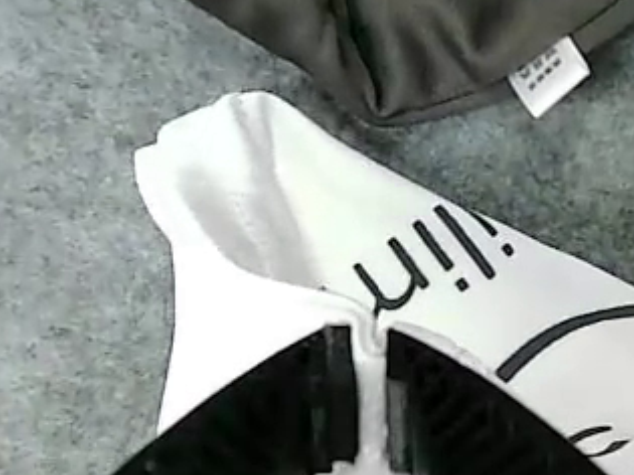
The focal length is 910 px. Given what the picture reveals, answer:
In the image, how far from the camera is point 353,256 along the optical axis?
18.0 centimetres

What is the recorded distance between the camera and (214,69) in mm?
205

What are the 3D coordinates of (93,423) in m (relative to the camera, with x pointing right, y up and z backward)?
(-0.052, -0.043, -0.222)

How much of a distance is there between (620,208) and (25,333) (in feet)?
0.46

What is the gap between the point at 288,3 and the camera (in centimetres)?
18.0

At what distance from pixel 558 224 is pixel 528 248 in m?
0.02

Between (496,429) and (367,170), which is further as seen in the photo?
(367,170)

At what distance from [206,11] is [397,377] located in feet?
0.31

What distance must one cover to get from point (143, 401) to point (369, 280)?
0.234 feet

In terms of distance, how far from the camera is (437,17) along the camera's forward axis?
186 millimetres

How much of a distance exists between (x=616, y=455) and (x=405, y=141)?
0.08 meters

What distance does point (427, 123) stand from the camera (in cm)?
19.9

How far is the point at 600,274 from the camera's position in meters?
0.18

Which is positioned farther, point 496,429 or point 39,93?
point 39,93

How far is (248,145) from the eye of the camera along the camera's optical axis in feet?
0.60

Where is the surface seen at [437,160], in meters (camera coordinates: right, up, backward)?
(0.027, 0.017, -0.200)

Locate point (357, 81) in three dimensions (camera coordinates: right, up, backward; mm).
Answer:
(8, 32, -186)

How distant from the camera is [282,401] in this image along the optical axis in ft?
0.39

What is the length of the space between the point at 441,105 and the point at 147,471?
0.375ft

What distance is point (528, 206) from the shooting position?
19.9 centimetres
